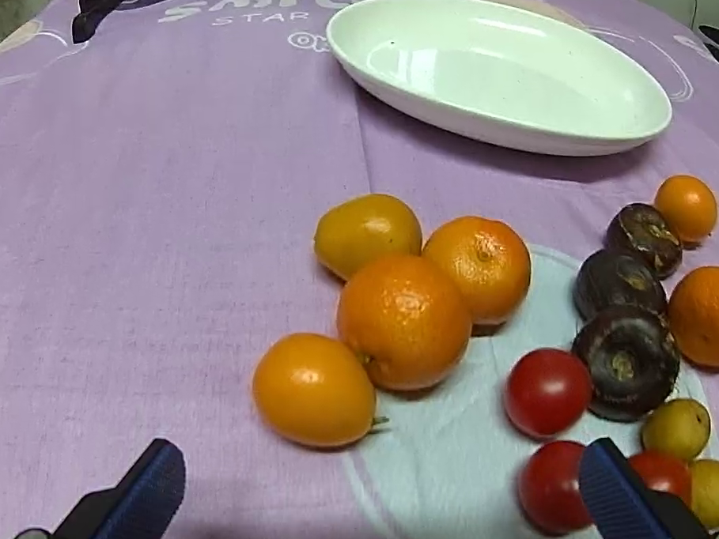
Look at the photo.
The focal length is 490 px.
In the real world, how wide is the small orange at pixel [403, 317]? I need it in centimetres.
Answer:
3.9 cm
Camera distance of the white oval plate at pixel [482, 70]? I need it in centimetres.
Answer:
33.7 cm
